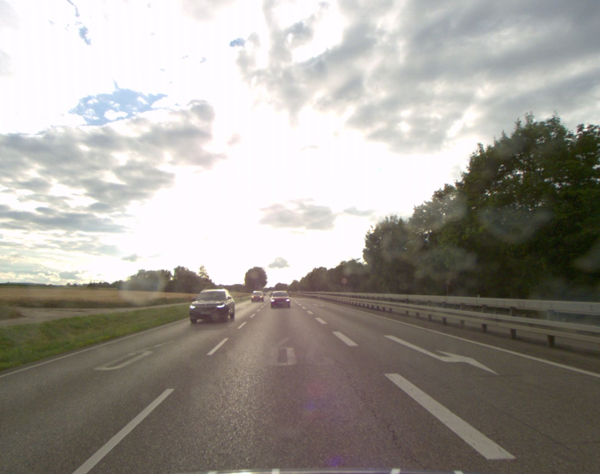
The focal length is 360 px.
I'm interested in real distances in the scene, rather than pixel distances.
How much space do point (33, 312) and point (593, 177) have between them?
121 ft

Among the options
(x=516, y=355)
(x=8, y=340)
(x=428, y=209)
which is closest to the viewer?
(x=516, y=355)

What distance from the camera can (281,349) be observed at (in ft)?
30.7

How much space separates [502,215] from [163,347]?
2518 centimetres

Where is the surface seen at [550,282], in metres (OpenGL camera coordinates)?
(16.53, -3.19, -24.65)

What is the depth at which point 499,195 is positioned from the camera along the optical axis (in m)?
26.2

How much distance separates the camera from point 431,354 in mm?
8605

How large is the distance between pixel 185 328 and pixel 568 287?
23.2 metres

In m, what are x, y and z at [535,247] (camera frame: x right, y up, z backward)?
(15.87, -0.91, -25.45)

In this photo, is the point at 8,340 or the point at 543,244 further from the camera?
the point at 543,244

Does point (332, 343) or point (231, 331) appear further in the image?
point (231, 331)

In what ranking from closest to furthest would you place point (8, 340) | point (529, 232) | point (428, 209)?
point (8, 340)
point (529, 232)
point (428, 209)

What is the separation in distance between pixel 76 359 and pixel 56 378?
6.94ft

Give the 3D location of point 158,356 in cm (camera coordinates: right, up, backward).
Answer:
(-368, -308, -863)

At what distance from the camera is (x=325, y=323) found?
16.4 metres

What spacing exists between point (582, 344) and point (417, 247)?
115ft

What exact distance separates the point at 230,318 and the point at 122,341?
29.6ft

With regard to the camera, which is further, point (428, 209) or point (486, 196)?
point (428, 209)

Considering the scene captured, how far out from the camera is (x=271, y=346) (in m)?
9.72

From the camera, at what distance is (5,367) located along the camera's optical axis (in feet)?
25.1

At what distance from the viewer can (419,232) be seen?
43.9 meters

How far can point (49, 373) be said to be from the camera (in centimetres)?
692

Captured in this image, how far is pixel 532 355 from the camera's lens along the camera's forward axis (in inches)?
312
